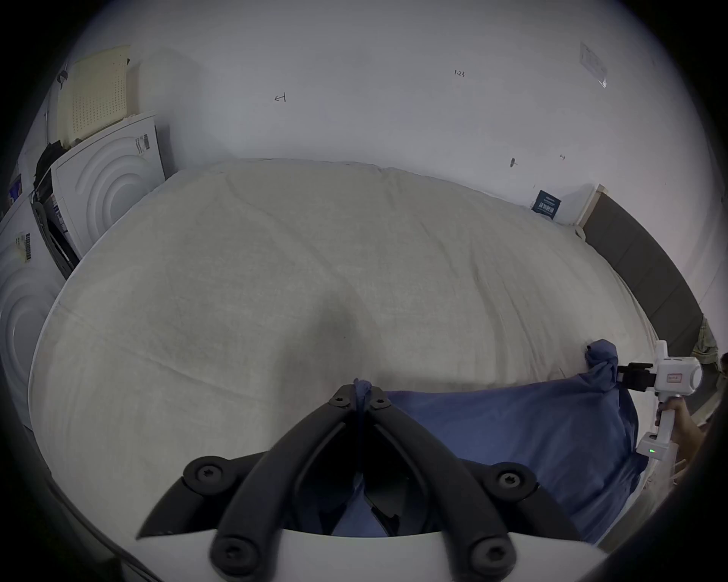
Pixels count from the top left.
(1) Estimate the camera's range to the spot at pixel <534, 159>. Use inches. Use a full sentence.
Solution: The spot at pixel <534, 159> is at a depth of 25.3 in.
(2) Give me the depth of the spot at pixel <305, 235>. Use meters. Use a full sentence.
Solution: Measured from the camera, the spot at pixel <305, 235> is 0.349 m away.
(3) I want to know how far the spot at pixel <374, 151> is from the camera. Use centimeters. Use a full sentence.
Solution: The spot at pixel <374, 151> has a depth from the camera of 72.7 cm.
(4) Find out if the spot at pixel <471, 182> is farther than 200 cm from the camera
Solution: no
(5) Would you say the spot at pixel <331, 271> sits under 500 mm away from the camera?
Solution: yes
